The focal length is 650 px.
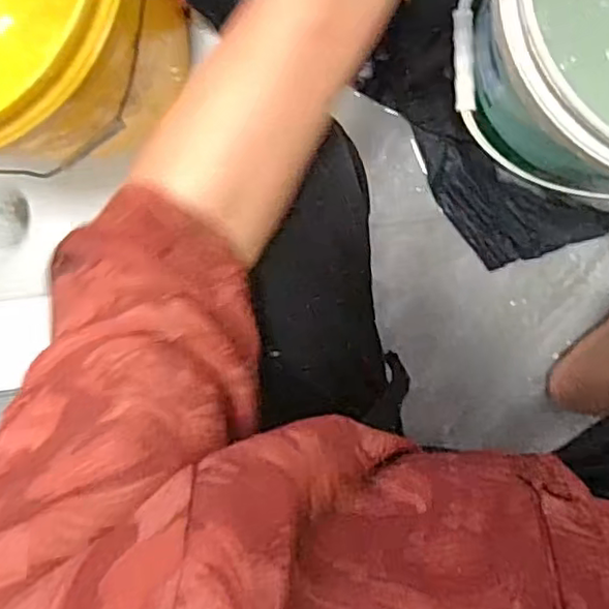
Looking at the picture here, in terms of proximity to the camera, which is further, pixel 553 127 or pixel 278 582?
pixel 553 127

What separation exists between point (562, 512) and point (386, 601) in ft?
0.317

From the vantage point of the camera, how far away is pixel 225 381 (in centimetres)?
25.8

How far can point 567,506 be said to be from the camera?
0.278m

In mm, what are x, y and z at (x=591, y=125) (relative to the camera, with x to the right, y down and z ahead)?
(200, -126, 429)

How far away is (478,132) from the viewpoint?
627mm

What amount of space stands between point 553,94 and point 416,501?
0.310 metres

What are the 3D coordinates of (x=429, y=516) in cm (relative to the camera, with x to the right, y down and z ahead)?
(4.7, 7.5, 25.3)

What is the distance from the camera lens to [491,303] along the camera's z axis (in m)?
0.767

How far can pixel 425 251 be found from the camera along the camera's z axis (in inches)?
29.92

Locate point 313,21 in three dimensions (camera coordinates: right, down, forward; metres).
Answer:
(0.005, -0.123, 0.265)

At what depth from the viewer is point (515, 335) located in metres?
0.768

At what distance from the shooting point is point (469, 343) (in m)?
0.774

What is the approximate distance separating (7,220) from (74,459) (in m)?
0.850

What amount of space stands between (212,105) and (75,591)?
19.0cm

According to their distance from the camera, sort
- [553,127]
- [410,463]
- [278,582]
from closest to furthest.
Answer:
[278,582] → [410,463] → [553,127]

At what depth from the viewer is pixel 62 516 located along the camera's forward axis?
0.606 ft

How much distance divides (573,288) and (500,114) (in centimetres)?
24.8

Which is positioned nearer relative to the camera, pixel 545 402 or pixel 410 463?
pixel 410 463

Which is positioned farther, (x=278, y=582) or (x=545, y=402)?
(x=545, y=402)

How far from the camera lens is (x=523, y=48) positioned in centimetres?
44.1

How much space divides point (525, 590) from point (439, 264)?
1.835 ft

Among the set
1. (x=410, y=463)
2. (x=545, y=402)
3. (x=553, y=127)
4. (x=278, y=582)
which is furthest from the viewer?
(x=545, y=402)
